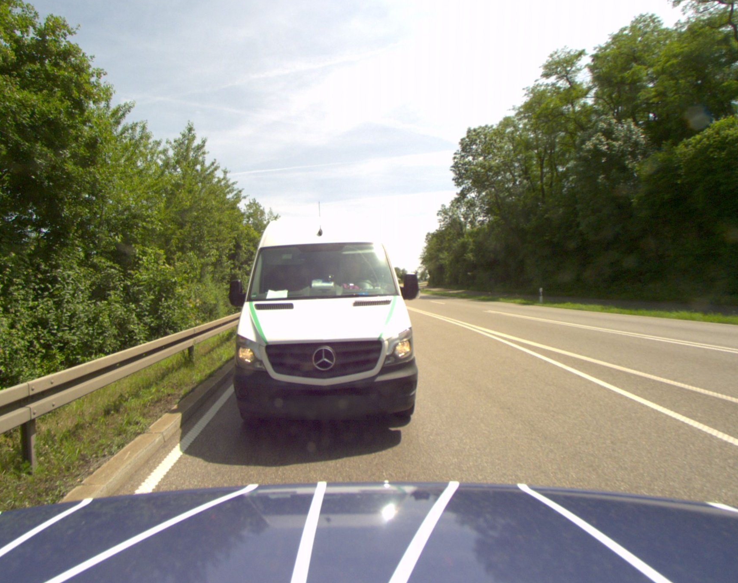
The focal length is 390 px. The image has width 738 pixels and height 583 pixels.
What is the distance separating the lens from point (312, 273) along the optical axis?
221 inches

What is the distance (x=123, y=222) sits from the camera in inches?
401

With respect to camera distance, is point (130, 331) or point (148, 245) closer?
point (130, 331)

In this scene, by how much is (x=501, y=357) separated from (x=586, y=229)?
23.0 metres

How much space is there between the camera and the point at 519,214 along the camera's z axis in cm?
4324

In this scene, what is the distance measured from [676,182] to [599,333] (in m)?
14.0

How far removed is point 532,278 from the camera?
4200cm

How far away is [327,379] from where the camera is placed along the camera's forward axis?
353 cm

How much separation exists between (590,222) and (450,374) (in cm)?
2539

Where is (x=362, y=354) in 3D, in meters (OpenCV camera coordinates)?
(-0.09, 0.59, 3.69)

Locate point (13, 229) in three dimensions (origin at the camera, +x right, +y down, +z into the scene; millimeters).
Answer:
(-6412, -1117, 6269)

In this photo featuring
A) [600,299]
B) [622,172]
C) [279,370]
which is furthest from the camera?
[600,299]

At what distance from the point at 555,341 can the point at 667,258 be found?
22.1 metres

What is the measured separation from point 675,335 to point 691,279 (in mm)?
17242

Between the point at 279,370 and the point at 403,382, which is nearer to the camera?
the point at 279,370

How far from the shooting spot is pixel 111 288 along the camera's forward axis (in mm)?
8878

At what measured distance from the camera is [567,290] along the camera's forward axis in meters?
35.1

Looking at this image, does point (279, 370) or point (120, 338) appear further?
point (120, 338)

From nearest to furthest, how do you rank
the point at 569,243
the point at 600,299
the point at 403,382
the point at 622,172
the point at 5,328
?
the point at 403,382, the point at 5,328, the point at 622,172, the point at 600,299, the point at 569,243

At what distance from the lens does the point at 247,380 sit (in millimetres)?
3750

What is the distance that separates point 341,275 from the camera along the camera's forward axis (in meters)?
5.91

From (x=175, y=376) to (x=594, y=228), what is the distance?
29.0m

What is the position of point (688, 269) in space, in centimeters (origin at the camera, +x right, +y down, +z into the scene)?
(1711, -123, 2362)
